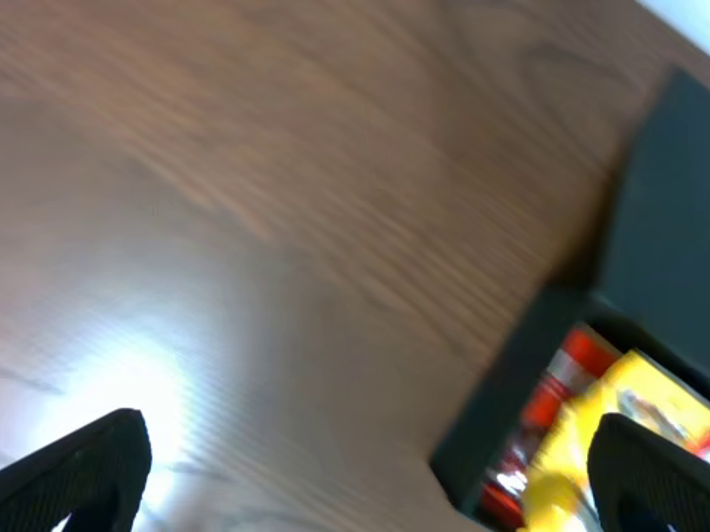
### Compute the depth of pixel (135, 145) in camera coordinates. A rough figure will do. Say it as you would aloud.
Thirty-eight centimetres.

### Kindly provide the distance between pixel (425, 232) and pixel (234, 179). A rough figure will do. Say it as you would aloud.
Sixteen centimetres.

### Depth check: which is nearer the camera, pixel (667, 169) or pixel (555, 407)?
Pixel (555, 407).

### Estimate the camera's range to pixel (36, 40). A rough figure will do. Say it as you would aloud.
Thirty-seven centimetres.

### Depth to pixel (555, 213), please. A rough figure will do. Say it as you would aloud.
Forty-two centimetres.

